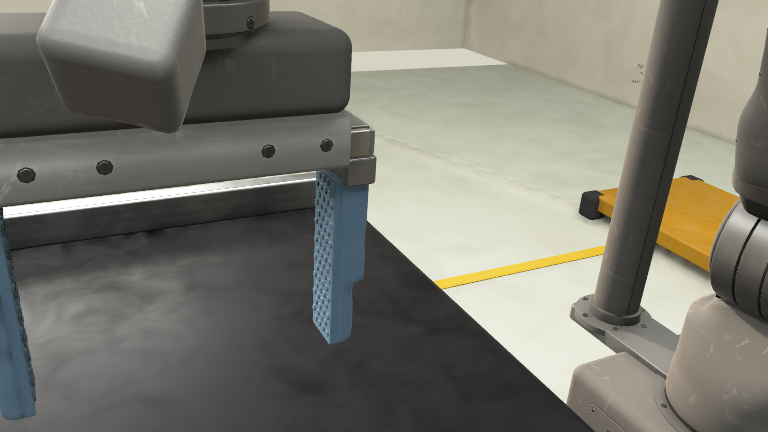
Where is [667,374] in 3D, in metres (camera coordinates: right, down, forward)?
(0.293, 0.164, 0.697)

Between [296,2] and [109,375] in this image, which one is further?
[296,2]

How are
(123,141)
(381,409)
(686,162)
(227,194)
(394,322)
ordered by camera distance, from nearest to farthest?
(123,141) < (381,409) < (394,322) < (227,194) < (686,162)

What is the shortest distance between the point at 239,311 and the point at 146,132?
1.927ft

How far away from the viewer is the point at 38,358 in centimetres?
66.7

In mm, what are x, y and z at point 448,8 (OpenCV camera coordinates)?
(654, -2105, 6830)

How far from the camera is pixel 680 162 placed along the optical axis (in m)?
4.073

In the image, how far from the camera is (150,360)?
2.215 ft

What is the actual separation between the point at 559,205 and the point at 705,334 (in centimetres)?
277.5

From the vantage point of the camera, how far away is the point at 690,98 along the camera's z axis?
2.209 feet

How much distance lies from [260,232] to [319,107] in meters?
0.746

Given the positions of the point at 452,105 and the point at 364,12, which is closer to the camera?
the point at 452,105

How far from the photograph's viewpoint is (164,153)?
206 mm

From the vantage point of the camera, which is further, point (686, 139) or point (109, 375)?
point (686, 139)

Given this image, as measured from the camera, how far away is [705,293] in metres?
2.616

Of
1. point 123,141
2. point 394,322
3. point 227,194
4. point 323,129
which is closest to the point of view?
point 123,141

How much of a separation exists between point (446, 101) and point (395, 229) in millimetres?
2311

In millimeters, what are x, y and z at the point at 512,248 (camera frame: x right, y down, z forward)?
(547, 138, 2866)

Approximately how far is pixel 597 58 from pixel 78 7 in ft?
18.906

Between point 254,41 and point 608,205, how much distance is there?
3.083 metres

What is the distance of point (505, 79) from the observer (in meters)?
5.859

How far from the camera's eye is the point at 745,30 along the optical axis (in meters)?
4.304

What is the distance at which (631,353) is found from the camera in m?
0.735
